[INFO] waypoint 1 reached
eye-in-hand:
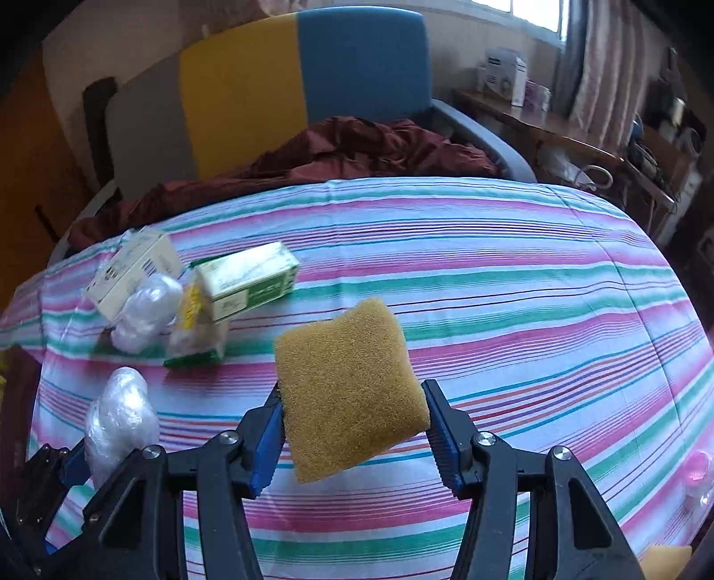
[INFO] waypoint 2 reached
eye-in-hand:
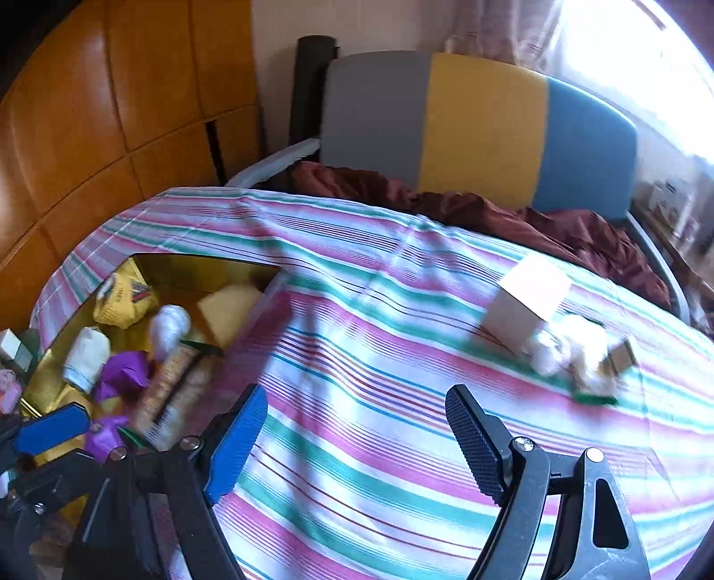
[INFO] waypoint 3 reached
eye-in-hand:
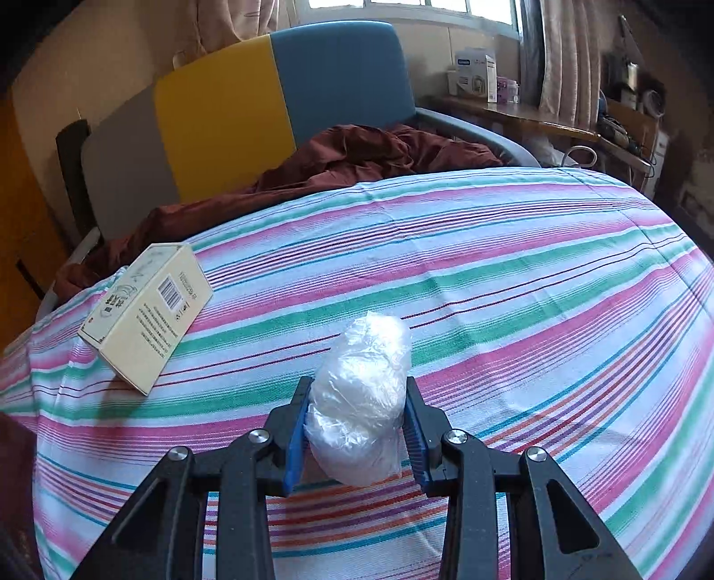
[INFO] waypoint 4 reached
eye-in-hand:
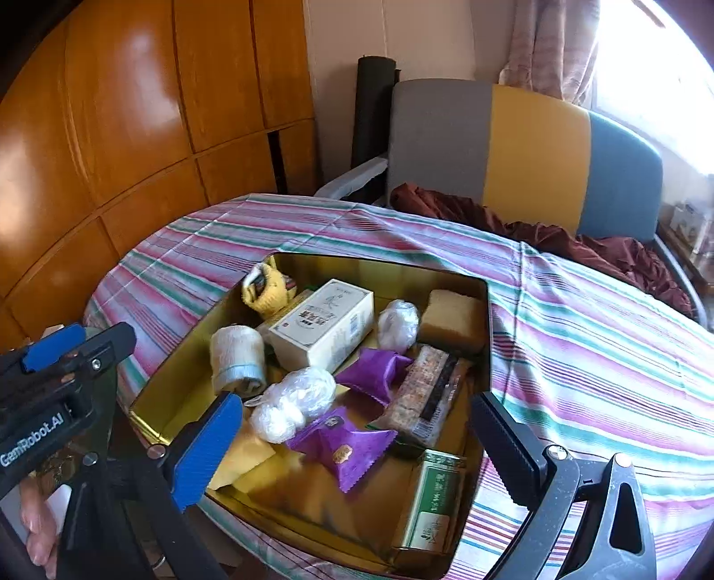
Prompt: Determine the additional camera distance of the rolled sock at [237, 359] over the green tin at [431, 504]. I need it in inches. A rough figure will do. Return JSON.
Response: {"answer_in": 3}

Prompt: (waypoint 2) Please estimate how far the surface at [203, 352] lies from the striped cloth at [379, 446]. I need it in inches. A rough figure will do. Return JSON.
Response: {"answer_in": 6}

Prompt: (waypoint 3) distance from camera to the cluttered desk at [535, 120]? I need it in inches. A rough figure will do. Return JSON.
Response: {"answer_in": 20}

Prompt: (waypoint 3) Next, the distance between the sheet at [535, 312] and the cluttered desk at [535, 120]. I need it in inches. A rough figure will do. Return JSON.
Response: {"answer_in": 30}

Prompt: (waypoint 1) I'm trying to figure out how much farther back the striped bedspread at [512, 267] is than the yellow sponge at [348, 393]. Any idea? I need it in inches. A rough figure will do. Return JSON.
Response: {"answer_in": 5}

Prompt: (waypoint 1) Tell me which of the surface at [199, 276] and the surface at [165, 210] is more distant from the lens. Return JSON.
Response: {"answer": "surface at [165, 210]"}

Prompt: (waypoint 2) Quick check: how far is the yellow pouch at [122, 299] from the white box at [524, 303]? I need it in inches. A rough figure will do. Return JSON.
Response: {"answer_in": 16}

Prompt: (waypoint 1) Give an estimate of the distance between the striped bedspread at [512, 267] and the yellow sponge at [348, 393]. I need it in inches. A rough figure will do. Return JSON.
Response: {"answer_in": 8}

